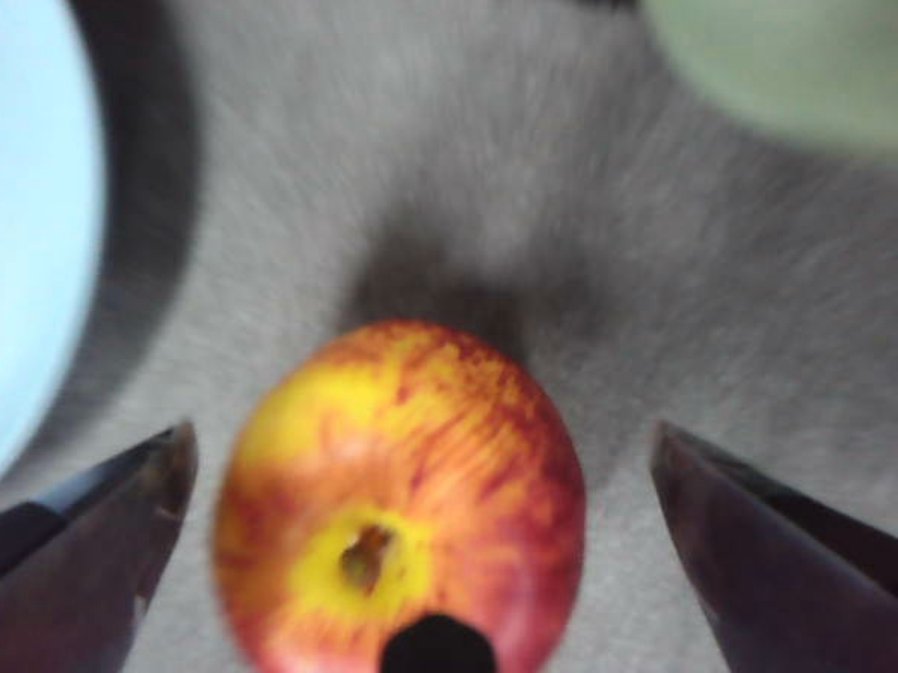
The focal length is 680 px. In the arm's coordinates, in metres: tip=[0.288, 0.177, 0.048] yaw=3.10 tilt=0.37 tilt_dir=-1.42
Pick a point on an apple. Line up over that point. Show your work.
Apple: pixel (403, 485)
Where the gripper would land: (426, 440)
Offset right in the picture ≈ -0.001 m
Offset up in the picture ≈ -0.001 m
Picture right, in the arm's axes = (cos(yaw), sin(yaw)) = (cos(3.10), sin(3.10)) = (-0.999, 0.042)
Picture up, in the arm's axes = (-sin(yaw), cos(yaw)) = (-0.042, -0.999)
Move = offset right × picture right + offset up × picture up = -0.001 × (-0.999, 0.042) + (-0.001) × (-0.042, -0.999) = (0.001, 0.001) m
New position = tip + move = (0.288, 0.177) + (0.001, 0.001) = (0.289, 0.178) m
Distance to move = √(0.001² + 0.001²) = 0.001 m
Lined up before the move (within 0.02 m)? 0.001 < 0.02, so yes
